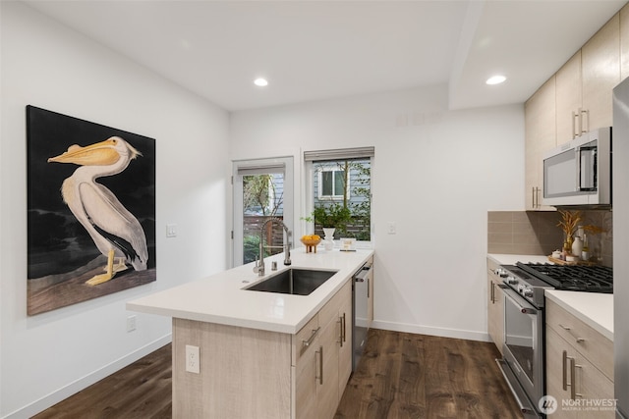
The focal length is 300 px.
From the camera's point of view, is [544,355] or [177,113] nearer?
[544,355]

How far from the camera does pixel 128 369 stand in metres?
2.44

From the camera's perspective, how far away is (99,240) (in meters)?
2.27

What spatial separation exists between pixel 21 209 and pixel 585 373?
3104 mm

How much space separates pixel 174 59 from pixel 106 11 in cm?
63

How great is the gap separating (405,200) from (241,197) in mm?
2069

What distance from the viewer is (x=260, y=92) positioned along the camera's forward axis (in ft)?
10.8

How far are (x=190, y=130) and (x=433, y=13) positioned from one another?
252cm

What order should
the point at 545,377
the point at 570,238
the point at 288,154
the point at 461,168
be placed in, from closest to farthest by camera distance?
the point at 545,377, the point at 570,238, the point at 461,168, the point at 288,154

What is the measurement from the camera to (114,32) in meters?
2.19

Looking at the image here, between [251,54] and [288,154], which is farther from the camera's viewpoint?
[288,154]

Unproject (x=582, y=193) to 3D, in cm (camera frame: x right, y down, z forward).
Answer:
(145, -9, 162)

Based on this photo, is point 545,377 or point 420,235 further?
point 420,235

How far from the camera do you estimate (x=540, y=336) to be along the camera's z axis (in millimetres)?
1664

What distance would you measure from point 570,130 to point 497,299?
141cm

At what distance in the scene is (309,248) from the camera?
3.06 meters

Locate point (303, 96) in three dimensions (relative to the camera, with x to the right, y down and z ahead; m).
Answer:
(-0.13, -1.29, 3.40)

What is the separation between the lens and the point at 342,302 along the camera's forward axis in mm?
1927

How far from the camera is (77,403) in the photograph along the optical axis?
6.58ft

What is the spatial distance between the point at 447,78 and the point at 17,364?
13.2 feet

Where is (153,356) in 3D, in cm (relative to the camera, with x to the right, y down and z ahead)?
(-144, 132, 266)

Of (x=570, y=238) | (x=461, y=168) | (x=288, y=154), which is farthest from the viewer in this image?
(x=288, y=154)

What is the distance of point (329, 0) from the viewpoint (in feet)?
6.06
